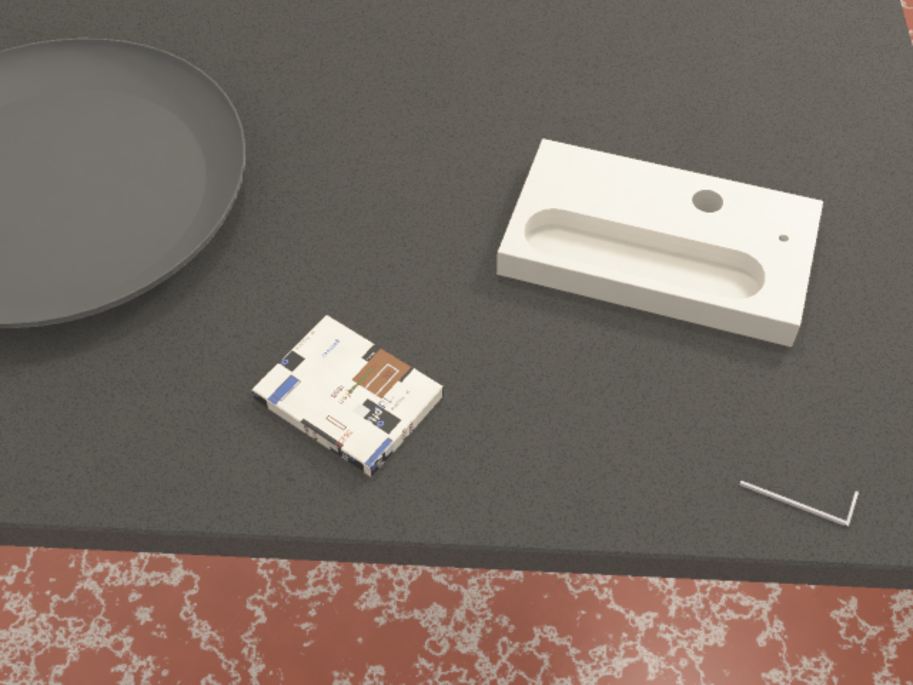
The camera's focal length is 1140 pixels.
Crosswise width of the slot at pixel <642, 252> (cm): 4.2 centimetres
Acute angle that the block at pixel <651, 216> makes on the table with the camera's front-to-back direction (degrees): 72 degrees
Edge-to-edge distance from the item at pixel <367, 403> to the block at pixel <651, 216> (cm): 10.2 centimetres
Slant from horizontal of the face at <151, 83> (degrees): 24 degrees
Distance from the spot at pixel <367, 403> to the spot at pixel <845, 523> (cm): 29.4 centimetres
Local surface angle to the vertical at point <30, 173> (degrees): 90 degrees
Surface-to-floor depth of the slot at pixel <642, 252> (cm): 1.6 centimetres
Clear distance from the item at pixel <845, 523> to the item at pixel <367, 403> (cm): 18.9 centimetres
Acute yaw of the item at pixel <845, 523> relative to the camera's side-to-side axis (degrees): 25 degrees
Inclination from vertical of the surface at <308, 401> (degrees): 90 degrees
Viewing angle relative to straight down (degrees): 36 degrees
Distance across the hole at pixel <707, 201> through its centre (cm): 2.2 centimetres
